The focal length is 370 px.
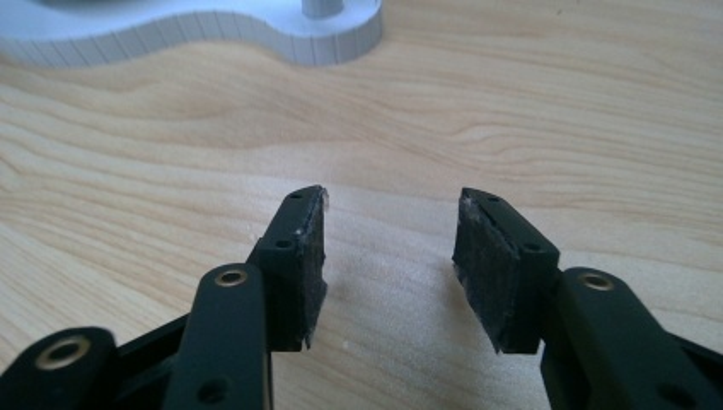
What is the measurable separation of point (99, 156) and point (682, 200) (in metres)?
0.220

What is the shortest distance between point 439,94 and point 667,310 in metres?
0.109

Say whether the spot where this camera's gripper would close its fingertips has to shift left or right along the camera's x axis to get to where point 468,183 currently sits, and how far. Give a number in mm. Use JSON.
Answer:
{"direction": "right", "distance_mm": 30}

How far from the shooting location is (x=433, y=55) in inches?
6.91

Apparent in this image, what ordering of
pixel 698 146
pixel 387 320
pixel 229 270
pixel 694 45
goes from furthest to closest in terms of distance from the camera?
pixel 694 45, pixel 698 146, pixel 387 320, pixel 229 270

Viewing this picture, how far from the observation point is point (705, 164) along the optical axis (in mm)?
132

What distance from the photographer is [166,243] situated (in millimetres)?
127

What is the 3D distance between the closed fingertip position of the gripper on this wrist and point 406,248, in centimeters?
1.3

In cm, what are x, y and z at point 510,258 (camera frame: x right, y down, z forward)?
(2.9, 1.0, 7.2)

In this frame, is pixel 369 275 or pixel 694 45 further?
pixel 694 45

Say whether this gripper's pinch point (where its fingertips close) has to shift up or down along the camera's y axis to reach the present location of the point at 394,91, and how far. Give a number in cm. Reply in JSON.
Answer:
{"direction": "up", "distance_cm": 5.6}

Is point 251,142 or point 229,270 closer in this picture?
point 229,270

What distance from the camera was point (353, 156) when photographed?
0.472ft

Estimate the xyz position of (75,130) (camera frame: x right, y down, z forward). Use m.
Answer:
(-0.126, -0.033, 0.163)

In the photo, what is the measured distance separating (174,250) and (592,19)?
21.7 cm

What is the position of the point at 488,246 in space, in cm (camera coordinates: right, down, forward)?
(2.8, 0.9, 8.1)

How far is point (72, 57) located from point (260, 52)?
0.095m

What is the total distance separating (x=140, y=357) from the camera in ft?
0.205

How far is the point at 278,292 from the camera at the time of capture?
7.4 centimetres

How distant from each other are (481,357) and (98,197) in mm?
146

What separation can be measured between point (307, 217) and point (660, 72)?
6.76 inches

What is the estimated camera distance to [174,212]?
0.441 ft

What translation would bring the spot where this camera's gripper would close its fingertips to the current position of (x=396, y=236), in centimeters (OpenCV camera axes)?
(0.3, 0.4, 1.1)

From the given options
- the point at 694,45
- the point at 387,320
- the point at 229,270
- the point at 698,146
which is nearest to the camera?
the point at 229,270

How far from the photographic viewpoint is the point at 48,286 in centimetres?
12.1

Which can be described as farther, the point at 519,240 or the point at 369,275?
the point at 369,275

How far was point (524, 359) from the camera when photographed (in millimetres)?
100
